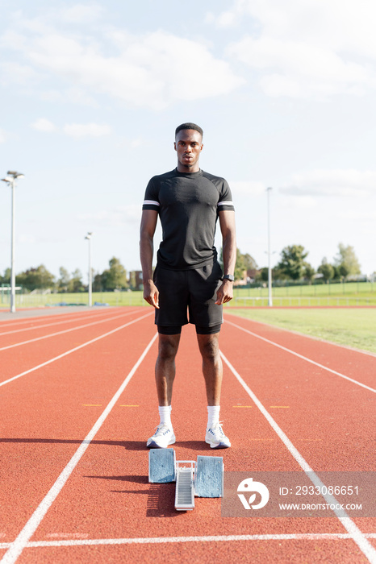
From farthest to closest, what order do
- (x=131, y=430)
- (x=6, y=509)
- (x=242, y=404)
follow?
(x=242, y=404), (x=131, y=430), (x=6, y=509)

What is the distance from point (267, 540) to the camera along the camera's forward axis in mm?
2172

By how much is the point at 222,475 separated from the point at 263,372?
442 cm

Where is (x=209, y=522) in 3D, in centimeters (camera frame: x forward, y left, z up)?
(234, -10, -117)

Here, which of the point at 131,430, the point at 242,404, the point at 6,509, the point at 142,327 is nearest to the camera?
the point at 6,509

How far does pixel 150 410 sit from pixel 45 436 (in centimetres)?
113

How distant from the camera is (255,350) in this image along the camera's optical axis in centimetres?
978

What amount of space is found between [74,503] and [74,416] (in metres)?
1.92

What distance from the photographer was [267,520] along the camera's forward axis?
2.37 m

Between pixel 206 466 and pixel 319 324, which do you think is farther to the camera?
pixel 319 324

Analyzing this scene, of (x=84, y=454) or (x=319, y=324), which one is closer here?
(x=84, y=454)

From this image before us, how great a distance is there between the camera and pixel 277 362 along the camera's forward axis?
797cm

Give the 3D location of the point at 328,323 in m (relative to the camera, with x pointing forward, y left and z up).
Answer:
(18.81, -5.51, -1.62)

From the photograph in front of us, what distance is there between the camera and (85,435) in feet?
12.5

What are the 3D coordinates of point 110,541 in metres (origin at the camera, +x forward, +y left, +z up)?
(2.14, 0.34, -1.16)

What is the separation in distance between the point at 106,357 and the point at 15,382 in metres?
2.61

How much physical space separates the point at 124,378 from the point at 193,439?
2.85 metres

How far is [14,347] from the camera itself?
990 cm

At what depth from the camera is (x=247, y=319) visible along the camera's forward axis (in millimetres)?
21656

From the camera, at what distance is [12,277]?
85.2 ft

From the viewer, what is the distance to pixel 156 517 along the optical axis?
2383 millimetres

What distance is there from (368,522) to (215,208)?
2.15 meters

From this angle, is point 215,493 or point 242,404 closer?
point 215,493
